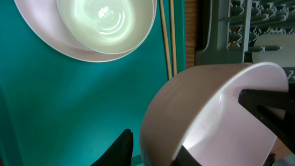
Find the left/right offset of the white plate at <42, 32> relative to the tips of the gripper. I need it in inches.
left by 5.3 in
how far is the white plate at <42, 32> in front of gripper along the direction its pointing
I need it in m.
0.127 m
